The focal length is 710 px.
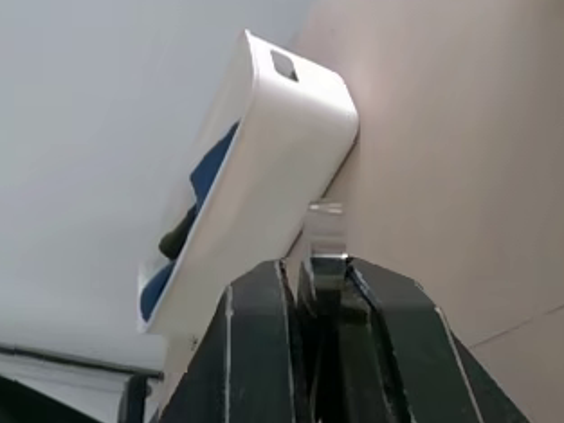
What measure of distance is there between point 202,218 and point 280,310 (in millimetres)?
430

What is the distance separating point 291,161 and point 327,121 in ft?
0.125

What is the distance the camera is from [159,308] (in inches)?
21.94

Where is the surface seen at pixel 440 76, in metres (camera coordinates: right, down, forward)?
(0.094, -0.081, 0.434)

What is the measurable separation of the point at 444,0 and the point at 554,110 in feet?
0.516

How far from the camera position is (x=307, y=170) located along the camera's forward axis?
1.629 feet

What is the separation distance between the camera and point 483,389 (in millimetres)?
68

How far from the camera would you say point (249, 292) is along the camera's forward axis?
0.265ft

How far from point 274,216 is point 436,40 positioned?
0.534ft

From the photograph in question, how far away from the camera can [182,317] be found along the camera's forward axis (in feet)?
1.857

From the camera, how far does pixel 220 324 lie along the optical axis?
7.5 centimetres

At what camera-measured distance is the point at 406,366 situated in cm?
6.8

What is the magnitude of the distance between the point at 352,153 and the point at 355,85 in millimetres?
64

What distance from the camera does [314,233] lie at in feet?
0.280

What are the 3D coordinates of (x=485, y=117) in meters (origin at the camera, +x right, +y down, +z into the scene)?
(0.105, -0.048, 0.376)

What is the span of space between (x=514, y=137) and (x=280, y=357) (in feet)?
0.999

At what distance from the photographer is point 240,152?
0.473 m

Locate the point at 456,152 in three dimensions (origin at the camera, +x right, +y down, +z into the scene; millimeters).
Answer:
(94, -32, 392)
